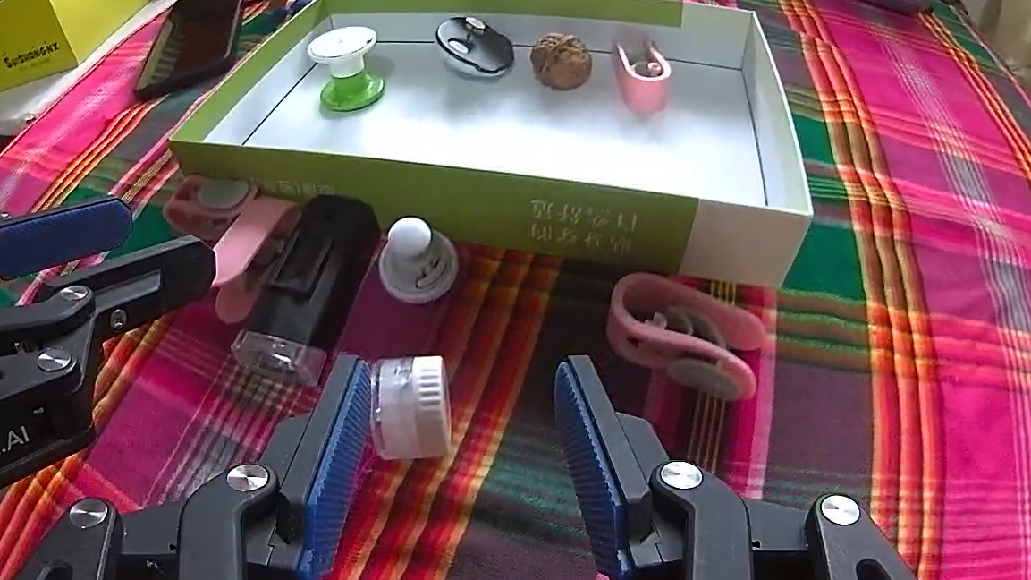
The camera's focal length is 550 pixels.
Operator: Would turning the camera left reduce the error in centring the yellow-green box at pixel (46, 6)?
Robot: Yes.
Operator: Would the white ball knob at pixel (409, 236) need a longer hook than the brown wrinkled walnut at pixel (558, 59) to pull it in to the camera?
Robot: No.
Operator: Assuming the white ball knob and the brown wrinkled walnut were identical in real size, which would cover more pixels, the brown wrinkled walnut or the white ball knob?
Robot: The white ball knob.
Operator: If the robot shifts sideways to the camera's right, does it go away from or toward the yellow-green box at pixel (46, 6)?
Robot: Away from.
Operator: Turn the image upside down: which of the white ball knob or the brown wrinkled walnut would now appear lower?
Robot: The brown wrinkled walnut.
